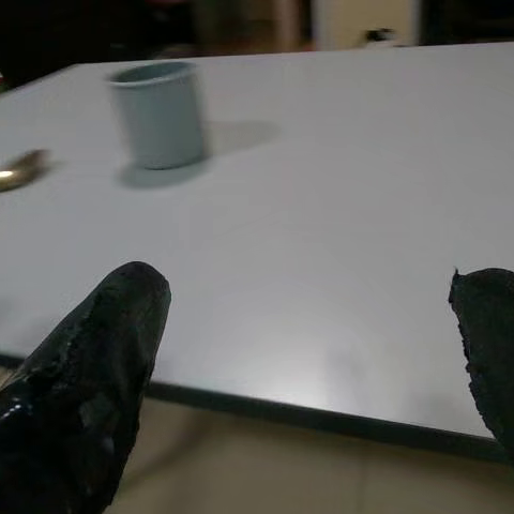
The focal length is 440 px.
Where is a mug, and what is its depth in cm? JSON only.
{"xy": [161, 112], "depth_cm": 35.6}
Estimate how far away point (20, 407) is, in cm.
5.6
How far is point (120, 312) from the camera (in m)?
0.077
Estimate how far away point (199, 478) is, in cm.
84.7
